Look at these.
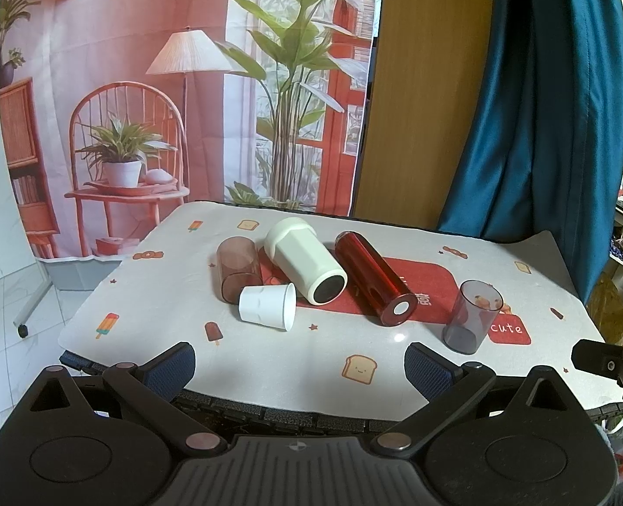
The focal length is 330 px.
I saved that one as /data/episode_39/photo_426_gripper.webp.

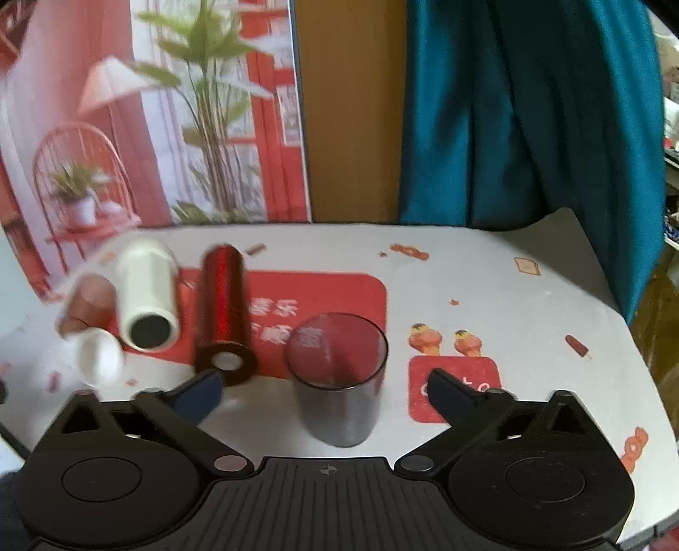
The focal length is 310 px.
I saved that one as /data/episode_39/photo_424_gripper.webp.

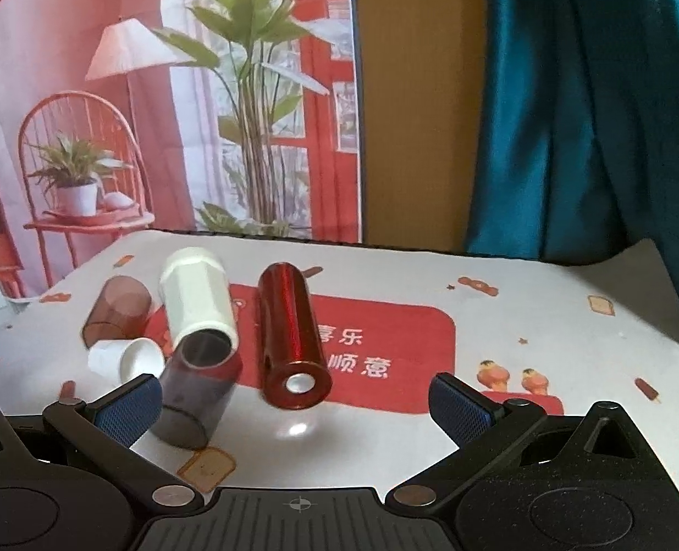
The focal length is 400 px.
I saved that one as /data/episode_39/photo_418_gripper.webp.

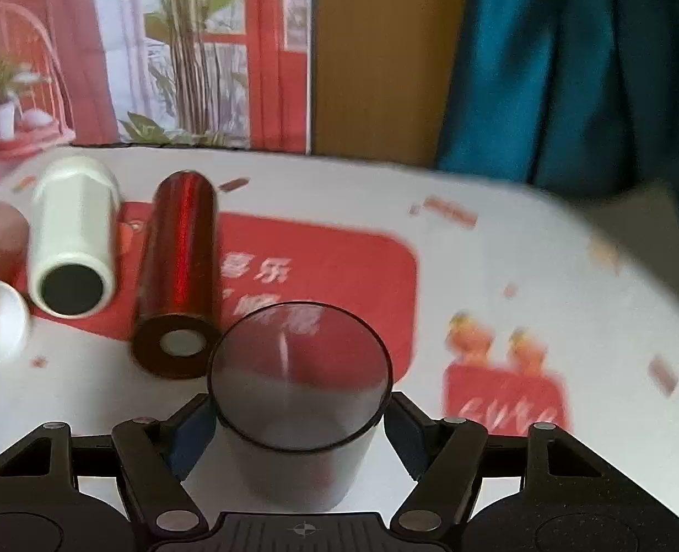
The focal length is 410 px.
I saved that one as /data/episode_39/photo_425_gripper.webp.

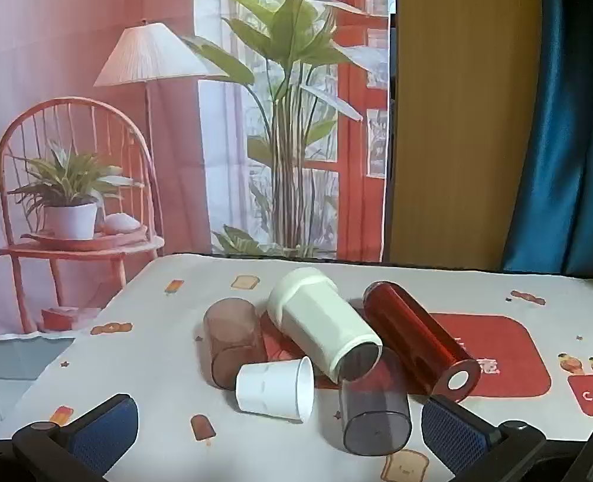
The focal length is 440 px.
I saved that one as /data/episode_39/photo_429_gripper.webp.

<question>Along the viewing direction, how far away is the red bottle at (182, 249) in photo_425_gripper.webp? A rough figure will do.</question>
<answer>Roughly 11 inches from the viewpoint.</answer>
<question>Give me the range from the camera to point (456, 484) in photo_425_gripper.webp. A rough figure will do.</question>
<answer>Roughly 3 inches from the viewpoint.</answer>
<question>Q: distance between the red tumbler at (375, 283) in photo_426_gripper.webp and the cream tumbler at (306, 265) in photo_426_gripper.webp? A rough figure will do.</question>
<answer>Approximately 4 inches.</answer>
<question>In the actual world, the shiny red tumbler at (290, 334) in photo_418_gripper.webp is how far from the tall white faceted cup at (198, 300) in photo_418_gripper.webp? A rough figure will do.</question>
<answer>The distance is about 4 inches.</answer>
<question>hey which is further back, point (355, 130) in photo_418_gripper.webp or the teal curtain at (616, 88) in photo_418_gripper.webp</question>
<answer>I think point (355, 130) in photo_418_gripper.webp.</answer>
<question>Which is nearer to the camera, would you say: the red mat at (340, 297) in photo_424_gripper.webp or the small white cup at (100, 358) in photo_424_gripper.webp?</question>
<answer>I'd say the small white cup.</answer>
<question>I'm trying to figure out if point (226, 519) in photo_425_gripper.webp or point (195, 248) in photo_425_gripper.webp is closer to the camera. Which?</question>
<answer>Point (226, 519) in photo_425_gripper.webp.</answer>
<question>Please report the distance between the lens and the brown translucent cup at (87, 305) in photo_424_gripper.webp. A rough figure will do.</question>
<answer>The brown translucent cup at (87, 305) in photo_424_gripper.webp sits about 13 inches away.</answer>
